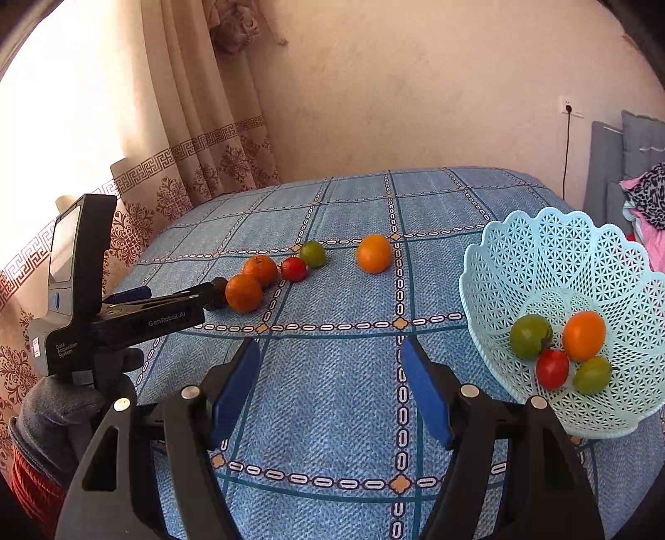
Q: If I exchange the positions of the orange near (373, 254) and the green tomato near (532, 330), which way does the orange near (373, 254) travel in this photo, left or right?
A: right
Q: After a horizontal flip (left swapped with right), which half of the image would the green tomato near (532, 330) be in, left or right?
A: left
